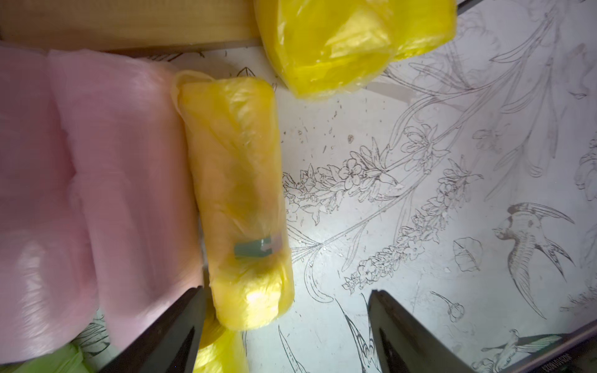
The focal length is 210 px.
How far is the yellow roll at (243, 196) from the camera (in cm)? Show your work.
Real size: about 12.8 cm
Opposite edges: (220, 80), (268, 322)
Size in the image = sqrt((268 - 220)^2 + (322 - 80)^2) = 247 px
Distance from the camera = focal length * real size / size in the image = 210 * 12.8 / 247 = 10.9 cm
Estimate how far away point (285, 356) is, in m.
0.181
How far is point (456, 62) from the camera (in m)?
0.183
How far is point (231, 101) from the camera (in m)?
0.100
